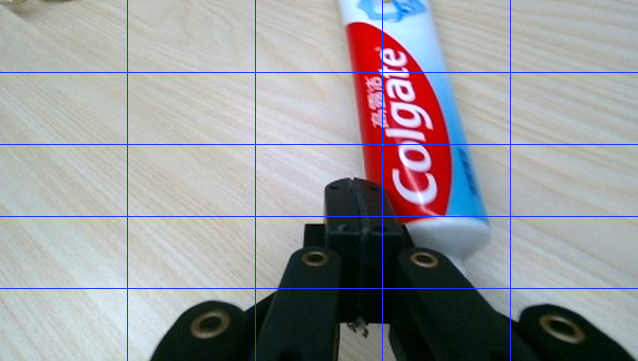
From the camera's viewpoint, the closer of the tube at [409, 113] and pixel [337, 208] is pixel [337, 208].
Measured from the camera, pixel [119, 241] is 0.139 m away.
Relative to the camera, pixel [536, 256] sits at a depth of 0.119 m.
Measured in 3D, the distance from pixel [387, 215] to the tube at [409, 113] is 0.056 m.
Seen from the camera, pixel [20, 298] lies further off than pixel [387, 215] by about 0.052 m.
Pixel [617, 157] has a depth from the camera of 0.133 m.
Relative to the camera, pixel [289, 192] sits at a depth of 0.141 m.
